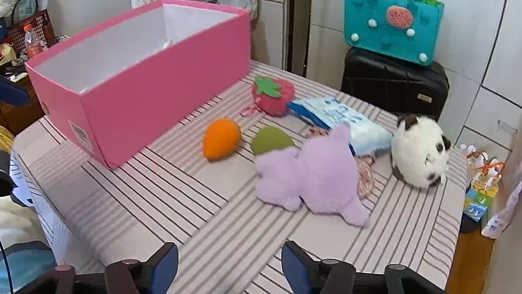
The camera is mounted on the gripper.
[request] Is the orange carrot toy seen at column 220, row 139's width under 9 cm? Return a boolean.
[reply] True
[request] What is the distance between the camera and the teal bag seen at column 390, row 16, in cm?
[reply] 66.1 cm.
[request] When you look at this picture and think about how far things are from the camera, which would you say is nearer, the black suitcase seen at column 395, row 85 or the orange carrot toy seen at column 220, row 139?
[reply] The orange carrot toy.
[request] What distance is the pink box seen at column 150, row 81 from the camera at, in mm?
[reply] 313 mm.
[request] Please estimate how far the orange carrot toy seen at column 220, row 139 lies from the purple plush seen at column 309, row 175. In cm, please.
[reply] 10.2 cm.
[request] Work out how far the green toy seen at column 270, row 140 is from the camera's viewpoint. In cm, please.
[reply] 30.2 cm.
